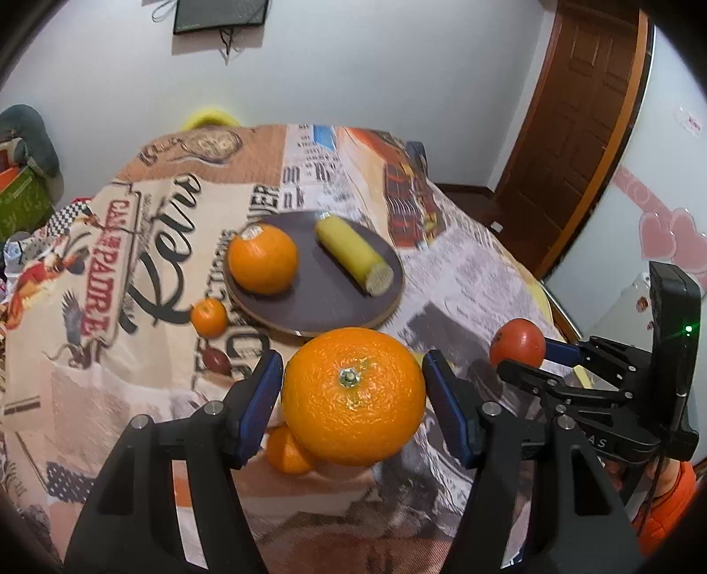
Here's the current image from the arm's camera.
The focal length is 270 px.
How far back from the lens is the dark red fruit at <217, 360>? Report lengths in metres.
~0.193 metres.
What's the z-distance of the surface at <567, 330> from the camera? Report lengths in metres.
~1.069 metres.
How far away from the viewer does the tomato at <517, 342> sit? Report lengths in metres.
~0.174 metres.
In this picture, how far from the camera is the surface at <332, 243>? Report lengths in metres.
~0.302 metres.
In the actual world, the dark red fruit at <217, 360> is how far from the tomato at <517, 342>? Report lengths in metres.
~0.233 metres.
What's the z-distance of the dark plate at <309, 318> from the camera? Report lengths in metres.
~0.246 metres.
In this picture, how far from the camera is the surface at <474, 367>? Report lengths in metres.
~0.247 metres.
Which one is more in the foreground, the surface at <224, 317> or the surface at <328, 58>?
The surface at <224, 317>.
